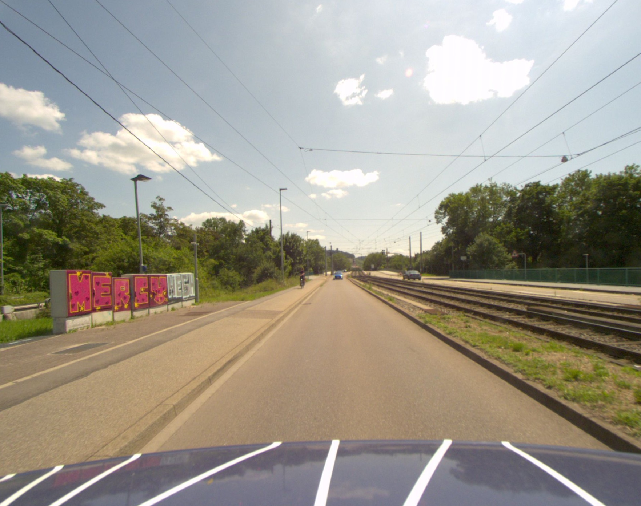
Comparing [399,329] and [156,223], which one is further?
[156,223]

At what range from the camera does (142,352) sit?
6.42m

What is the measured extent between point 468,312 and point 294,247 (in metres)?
30.6

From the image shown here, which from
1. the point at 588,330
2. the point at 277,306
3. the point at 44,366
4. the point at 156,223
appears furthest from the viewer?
the point at 156,223

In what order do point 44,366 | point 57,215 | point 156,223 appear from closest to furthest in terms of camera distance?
point 44,366 → point 156,223 → point 57,215

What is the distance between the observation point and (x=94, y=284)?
888cm

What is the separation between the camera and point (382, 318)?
431 inches

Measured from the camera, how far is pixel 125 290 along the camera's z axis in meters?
10.1

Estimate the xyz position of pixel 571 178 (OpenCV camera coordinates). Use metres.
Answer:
(41.19, -12.11, 53.12)

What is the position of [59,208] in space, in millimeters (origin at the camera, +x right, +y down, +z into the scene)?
(-27844, -4616, 37391)

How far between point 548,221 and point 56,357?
65653mm

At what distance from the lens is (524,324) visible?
9.47 meters

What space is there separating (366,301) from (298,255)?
23401mm

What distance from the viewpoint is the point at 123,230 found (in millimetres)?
63440

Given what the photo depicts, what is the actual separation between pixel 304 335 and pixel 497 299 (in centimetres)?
1116

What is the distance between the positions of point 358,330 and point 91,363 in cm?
594

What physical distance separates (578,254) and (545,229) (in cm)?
684

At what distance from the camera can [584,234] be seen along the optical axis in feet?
147

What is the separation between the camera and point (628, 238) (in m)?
42.8

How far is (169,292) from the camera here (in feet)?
41.1

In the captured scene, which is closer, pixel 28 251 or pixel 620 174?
pixel 28 251

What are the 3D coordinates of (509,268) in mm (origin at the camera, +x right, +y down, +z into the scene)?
(26857, 2325, 45294)

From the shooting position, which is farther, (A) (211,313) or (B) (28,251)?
(B) (28,251)
